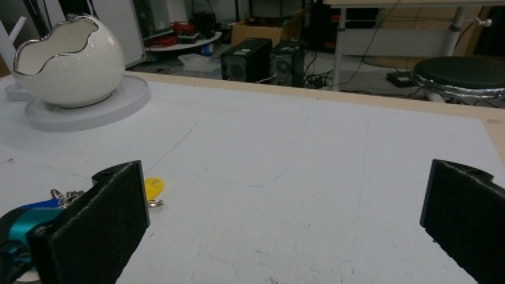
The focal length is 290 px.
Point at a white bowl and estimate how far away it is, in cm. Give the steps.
Location: (69, 68)
Edge pixels: (29, 90), (117, 41)
Span in the image = √((117 − 29)² + (90 − 41)²) = 101 px
Physical span ≈ 12.3 cm
Distance from the camera = focal length × physical span ÷ span in the image = 290 × 12.3 ÷ 101 = 35.3 cm
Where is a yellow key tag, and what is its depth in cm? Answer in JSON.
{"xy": [153, 183], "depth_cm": 27.1}
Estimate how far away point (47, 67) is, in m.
0.333
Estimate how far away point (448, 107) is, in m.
0.381
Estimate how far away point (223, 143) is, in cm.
32.3
